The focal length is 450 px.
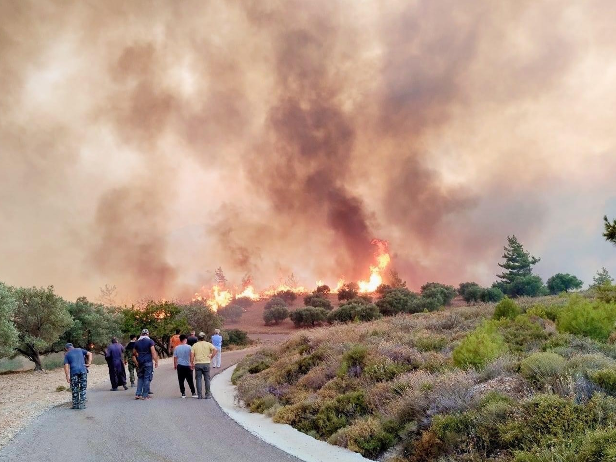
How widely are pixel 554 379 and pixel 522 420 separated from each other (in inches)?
75.4

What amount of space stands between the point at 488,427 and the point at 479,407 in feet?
2.37

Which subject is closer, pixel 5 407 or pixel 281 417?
pixel 281 417

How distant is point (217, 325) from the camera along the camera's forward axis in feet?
189

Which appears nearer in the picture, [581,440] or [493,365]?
[581,440]

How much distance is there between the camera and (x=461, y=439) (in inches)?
305

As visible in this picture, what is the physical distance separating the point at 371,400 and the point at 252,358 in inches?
604

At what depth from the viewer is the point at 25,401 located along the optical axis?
16.9m

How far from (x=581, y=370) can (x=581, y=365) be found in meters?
0.49

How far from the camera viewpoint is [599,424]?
7.09 meters

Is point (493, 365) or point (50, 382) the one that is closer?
point (493, 365)

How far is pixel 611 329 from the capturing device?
1621 centimetres

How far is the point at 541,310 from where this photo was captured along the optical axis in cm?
2318

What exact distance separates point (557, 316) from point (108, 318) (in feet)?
139

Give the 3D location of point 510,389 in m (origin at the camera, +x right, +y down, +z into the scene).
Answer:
(4.07, 3.19, 9.08)

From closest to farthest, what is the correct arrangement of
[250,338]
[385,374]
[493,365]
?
[493,365]
[385,374]
[250,338]

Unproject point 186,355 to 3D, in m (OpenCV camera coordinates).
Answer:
(-4.52, 4.63, 16.44)

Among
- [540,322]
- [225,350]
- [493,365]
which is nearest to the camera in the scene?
[493,365]

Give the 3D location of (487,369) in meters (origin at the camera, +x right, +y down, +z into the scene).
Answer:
(4.14, 3.20, 10.42)

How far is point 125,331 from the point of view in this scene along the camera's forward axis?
4750cm

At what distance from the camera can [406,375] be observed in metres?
11.9

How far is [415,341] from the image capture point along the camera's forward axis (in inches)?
644

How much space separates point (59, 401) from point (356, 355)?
440 inches
